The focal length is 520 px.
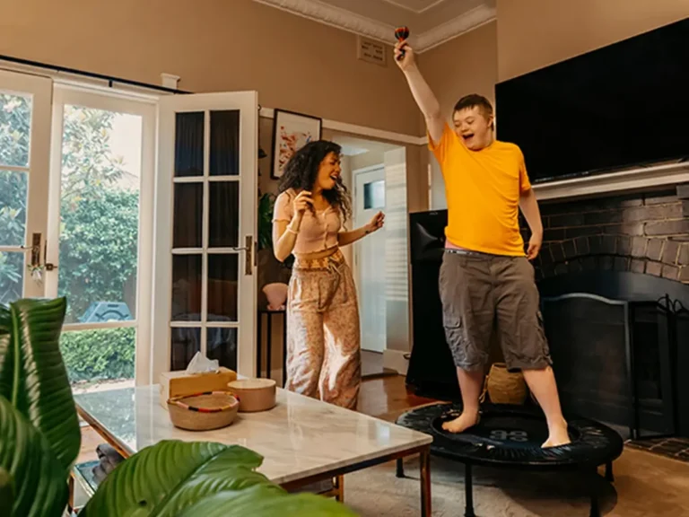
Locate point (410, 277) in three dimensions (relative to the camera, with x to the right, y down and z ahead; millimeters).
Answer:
(564, 165, 4441)

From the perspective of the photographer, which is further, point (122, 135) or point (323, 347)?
point (122, 135)

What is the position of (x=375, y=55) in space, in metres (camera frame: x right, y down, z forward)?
(0.26, -1.70, 4.35)

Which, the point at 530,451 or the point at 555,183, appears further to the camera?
the point at 555,183

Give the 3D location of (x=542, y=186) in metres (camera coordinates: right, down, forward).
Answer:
(1.17, -0.43, 3.07)

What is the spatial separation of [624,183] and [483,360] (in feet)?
4.64

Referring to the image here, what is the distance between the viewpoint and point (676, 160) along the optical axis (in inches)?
98.0

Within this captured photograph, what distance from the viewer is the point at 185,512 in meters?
0.38

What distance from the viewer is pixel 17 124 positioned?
2785 millimetres

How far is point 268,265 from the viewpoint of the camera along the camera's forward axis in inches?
144

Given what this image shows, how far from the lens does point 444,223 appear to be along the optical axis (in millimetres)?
3592

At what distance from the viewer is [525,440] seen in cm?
196

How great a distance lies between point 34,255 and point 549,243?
2983 mm

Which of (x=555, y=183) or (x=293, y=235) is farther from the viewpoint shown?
(x=555, y=183)

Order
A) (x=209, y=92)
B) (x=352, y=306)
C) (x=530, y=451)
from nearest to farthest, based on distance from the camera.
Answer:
(x=530, y=451) < (x=352, y=306) < (x=209, y=92)

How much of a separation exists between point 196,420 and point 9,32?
266cm

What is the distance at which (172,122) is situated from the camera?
3.26 meters

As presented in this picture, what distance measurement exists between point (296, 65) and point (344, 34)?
1.88 ft

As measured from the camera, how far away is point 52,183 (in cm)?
298

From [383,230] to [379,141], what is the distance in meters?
1.18

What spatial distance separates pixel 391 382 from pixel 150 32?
2.98 metres

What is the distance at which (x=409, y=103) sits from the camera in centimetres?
456

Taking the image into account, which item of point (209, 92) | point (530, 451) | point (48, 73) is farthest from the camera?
point (209, 92)
